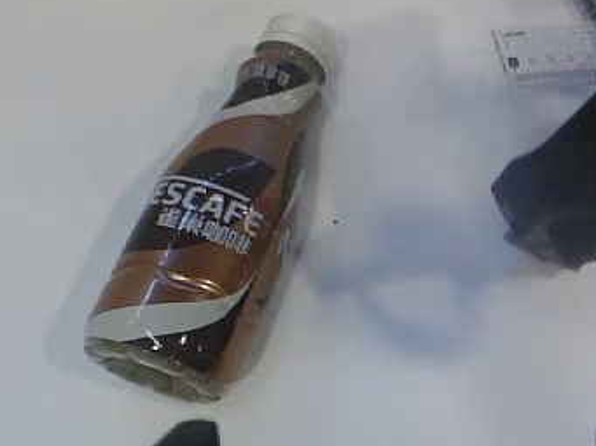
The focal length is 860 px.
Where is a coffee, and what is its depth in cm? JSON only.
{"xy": [210, 238], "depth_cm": 31.0}
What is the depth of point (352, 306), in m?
0.367
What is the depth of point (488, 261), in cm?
38.1
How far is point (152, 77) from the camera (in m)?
0.396
